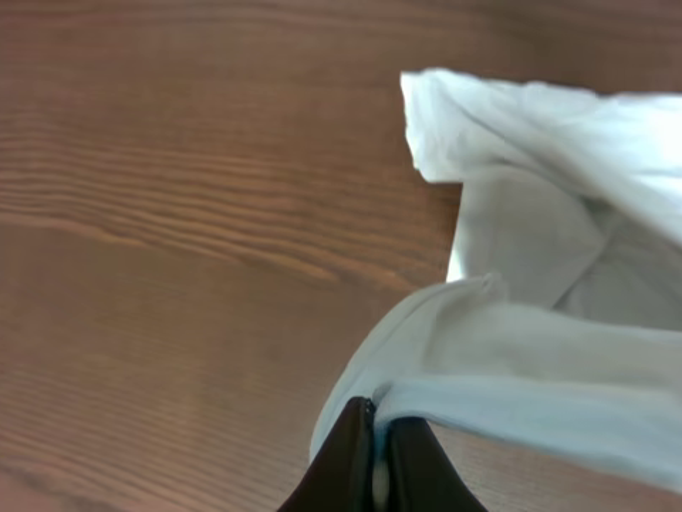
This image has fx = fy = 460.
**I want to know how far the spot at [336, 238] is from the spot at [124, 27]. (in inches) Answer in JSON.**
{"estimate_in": 11.1}

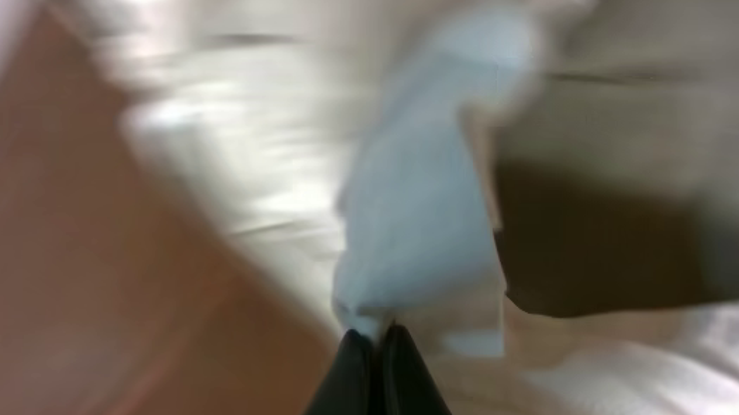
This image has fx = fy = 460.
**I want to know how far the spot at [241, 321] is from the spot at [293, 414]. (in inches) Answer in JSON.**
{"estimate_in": 2.9}

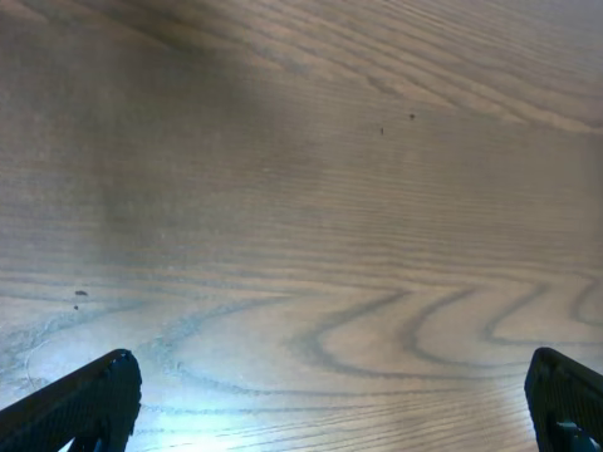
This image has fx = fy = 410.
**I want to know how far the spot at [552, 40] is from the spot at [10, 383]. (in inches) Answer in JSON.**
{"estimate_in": 23.7}

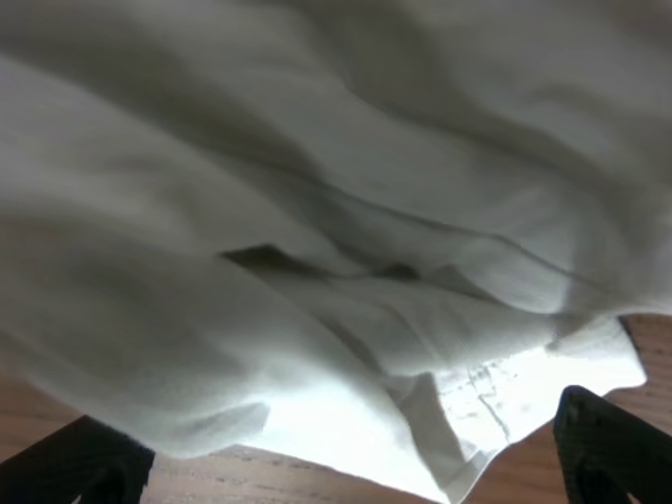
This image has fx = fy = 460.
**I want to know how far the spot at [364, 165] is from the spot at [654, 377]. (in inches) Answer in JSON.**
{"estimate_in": 4.0}

